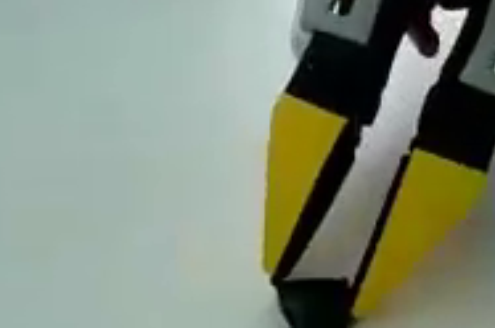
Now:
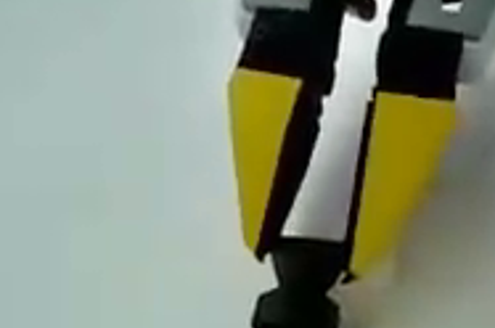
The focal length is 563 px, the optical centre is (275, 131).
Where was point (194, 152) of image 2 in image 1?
[215, 145]
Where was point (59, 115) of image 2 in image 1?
[75, 89]
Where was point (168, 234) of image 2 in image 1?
[182, 225]
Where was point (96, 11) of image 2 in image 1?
out of view
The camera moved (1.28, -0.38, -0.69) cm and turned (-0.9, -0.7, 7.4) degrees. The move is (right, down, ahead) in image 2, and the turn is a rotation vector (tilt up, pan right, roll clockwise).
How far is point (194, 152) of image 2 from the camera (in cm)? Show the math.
Match in image 1: (215, 145)
Lens distortion: small
With the camera's turn undone = (215, 145) rotated by (0.9, 0.7, -7.4) degrees = (224, 143)
Shift in x = 224 - 194 = 30 px
Pixels from centre = 224 - 275 = -51 px
Depth = (focal length * move right - pixels from centre * move ahead) / shift = (563 * 1.28 - (-51) * (-0.69)) / 30 = (720.64 - 35.19) / 30 = 685.45 / 30 = 22.8 cm
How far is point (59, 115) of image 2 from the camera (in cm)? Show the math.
Match in image 1: (75, 89)
Lens distortion: too large to triangulate
Estimated depth ~ 27.8 cm
